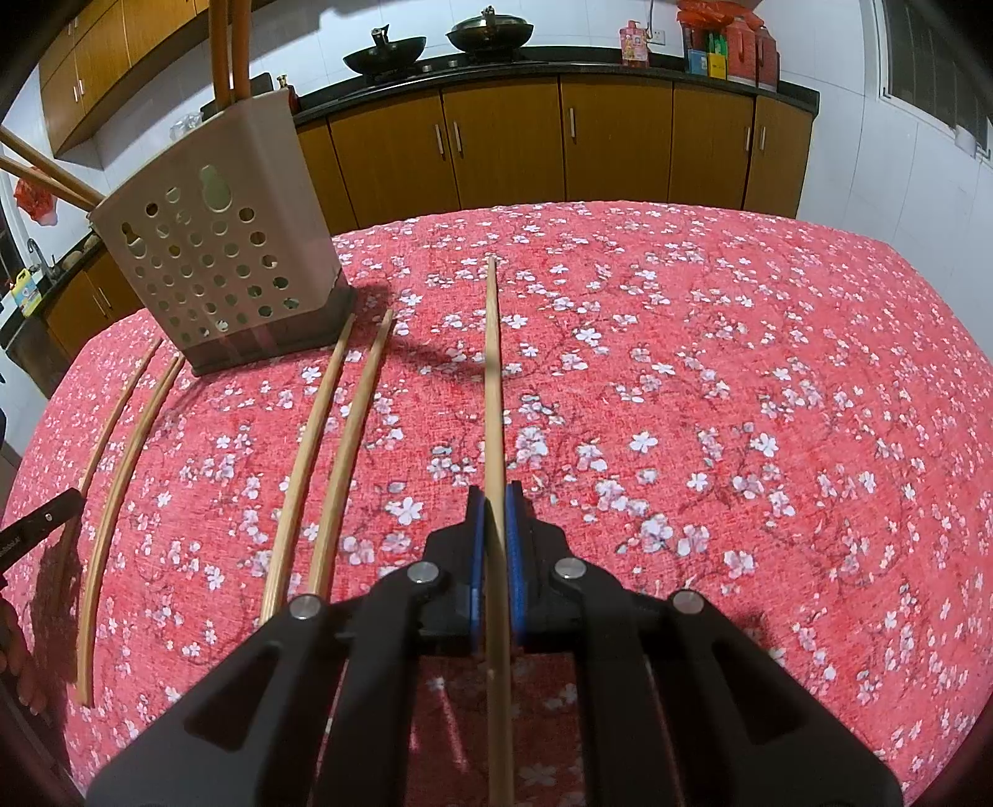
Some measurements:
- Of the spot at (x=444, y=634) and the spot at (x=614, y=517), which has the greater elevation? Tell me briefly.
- It's the spot at (x=444, y=634).
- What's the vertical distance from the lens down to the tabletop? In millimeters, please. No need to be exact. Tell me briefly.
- The camera is at 123 millimeters.
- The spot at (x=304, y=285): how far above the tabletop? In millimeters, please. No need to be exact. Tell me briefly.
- It's 39 millimeters up.
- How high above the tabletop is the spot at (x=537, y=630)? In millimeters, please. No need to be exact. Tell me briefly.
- Its height is 48 millimeters.
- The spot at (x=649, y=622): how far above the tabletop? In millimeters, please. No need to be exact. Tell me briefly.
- It's 45 millimeters up.
